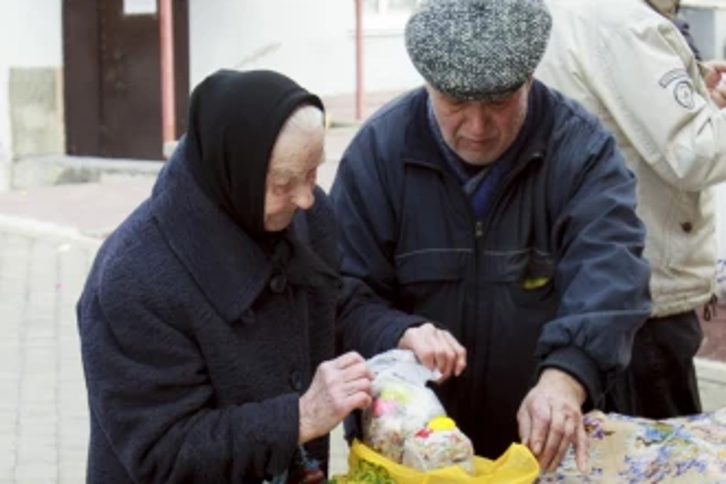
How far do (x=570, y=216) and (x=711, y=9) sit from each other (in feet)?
47.7

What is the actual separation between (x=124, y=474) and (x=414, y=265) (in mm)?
800

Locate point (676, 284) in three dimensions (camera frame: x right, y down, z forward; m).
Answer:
(0.74, 0.10, 4.38)

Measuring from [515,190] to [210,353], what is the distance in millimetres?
839

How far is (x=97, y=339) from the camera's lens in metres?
3.13

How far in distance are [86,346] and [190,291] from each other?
20 centimetres

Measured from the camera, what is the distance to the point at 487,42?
134 inches

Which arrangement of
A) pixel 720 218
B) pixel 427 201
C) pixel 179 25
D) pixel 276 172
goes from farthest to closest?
pixel 179 25
pixel 720 218
pixel 427 201
pixel 276 172

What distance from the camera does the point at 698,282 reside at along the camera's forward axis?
443 cm

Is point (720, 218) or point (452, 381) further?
point (720, 218)

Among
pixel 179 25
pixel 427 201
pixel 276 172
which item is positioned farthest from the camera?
pixel 179 25

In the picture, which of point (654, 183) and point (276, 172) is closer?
point (276, 172)

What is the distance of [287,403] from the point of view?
312cm

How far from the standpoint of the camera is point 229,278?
3.14m

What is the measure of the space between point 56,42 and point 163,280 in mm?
12983

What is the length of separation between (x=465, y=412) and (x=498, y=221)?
0.41 m

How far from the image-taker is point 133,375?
3.10 meters

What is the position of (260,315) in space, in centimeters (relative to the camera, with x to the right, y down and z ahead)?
(-18, 13, 323)

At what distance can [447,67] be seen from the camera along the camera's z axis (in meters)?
3.43

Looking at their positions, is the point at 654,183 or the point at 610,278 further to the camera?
the point at 654,183

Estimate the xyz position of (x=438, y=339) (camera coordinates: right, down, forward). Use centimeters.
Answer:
(14, 18, 347)

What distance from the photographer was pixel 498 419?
3812mm

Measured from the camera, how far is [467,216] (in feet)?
12.2
